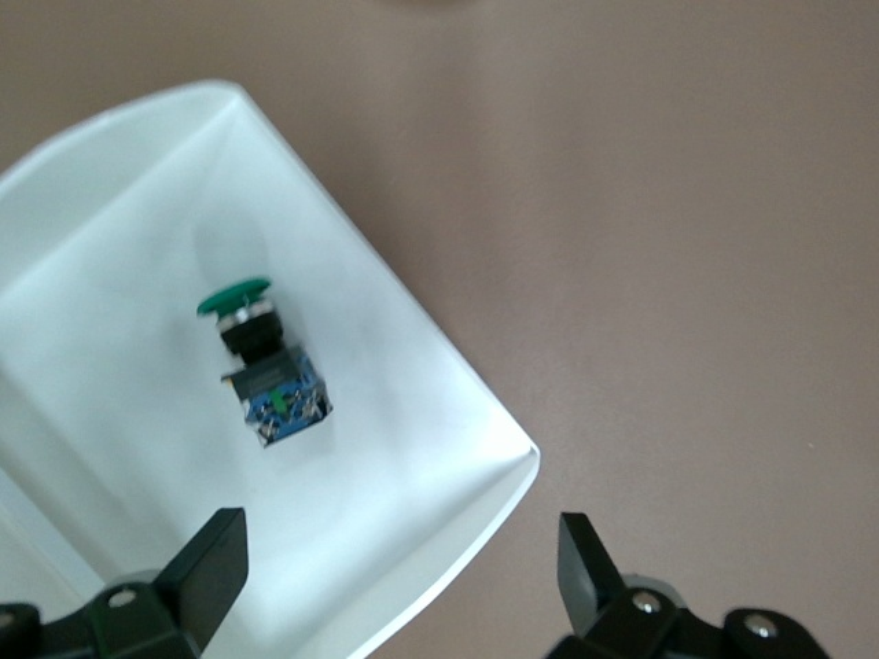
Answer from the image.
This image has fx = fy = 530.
Query: how to center the jaws on the green-capped button at (257, 359)? left or right, up or down, how much
Roughly is fine.
Result: Left by 3 in and up by 1 in.
Query: Camera-to-green-capped button at (257, 359) range? Roughly is fine.
Result: About 10 in.
